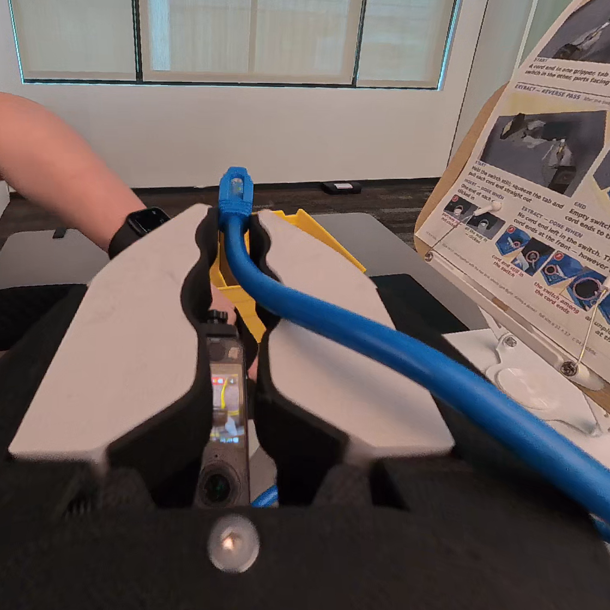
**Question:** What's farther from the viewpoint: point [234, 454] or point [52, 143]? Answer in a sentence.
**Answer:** The farther one is point [52, 143].

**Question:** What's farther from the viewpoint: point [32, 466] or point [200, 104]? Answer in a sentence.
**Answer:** The farther one is point [200, 104].

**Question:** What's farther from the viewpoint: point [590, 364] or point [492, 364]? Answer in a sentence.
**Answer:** The farther one is point [492, 364].

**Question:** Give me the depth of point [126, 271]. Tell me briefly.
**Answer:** 9.5 cm, roughly.

